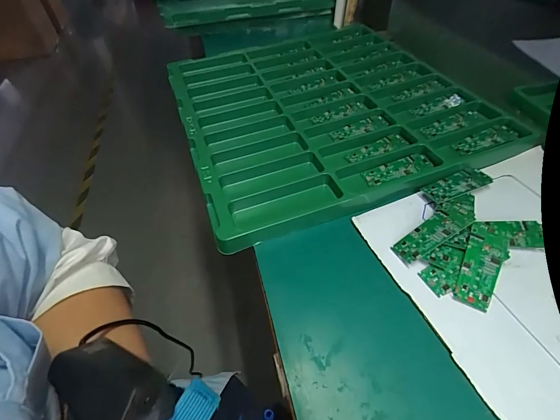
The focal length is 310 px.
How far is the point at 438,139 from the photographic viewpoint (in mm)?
354

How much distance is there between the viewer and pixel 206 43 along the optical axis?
65.8 centimetres

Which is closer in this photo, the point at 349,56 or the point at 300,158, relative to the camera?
the point at 300,158

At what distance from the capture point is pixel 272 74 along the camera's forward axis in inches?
19.68

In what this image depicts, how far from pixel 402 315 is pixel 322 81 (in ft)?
1.168

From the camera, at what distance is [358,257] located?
282 mm

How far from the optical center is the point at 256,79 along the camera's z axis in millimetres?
485

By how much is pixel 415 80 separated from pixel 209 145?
0.301m

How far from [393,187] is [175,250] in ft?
3.943

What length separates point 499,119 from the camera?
0.361 m

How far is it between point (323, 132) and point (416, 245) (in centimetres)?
18.9

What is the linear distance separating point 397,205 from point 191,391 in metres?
0.243

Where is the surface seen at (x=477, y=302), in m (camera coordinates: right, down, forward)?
(0.152, 0.071, 0.240)

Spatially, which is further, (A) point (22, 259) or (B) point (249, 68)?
(B) point (249, 68)

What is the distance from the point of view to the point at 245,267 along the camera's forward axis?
1286 millimetres

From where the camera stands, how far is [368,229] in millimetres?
295

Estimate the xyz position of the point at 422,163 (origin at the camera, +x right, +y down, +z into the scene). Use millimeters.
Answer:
(154, -51, 337)

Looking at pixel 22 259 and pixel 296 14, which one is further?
pixel 296 14

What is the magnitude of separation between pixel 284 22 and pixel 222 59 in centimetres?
21.2

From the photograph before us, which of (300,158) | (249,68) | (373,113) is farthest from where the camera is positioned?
(249,68)

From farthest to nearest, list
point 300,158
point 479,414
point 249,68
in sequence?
point 249,68, point 300,158, point 479,414

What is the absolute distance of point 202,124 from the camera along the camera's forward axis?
0.419m

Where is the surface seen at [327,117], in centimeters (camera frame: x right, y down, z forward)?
(6.4, -12.5, 41.9)
